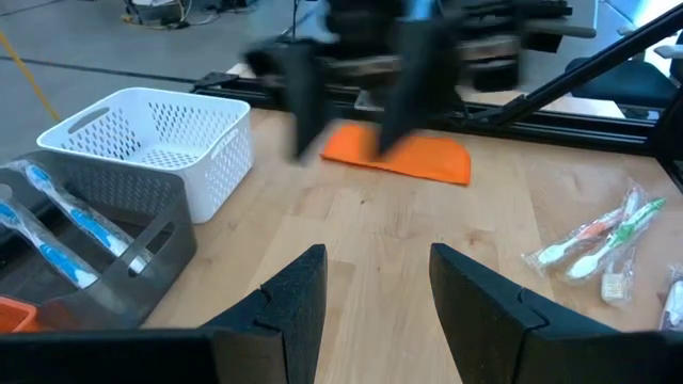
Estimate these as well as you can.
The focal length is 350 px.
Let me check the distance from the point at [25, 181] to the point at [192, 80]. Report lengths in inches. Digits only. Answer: 105.6
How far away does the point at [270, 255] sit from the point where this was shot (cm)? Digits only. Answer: 35.4
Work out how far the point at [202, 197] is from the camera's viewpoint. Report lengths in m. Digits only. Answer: 0.359
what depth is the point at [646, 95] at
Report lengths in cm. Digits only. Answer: 146.9
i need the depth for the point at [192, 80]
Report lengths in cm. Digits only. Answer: 272.0
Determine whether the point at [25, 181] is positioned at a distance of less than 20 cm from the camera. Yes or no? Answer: No
